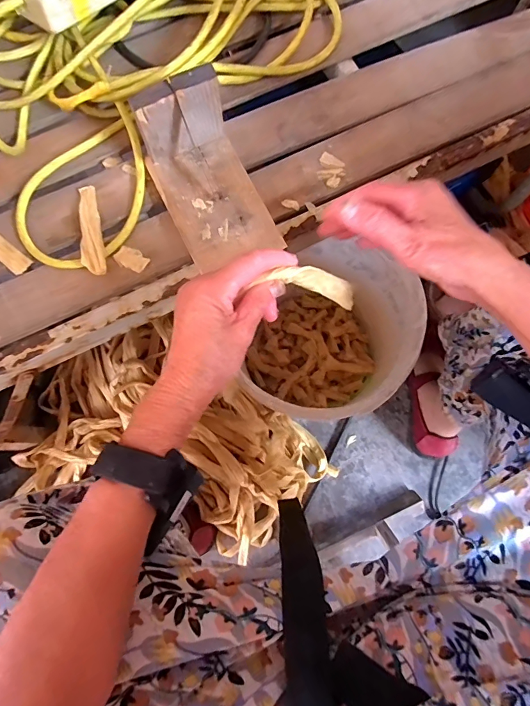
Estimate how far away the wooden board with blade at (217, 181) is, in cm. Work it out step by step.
Edge pixels: (166, 81), (239, 256)
Real size ≈ 17.4 cm
Apparent size = sqrt((239 - 166)^2 + (256 - 81)^2) = 190 px
Focal length ≈ 400 px
Depth = focal length * real size / apparent size = 400 * 17.4 / 190 = 36.6 cm
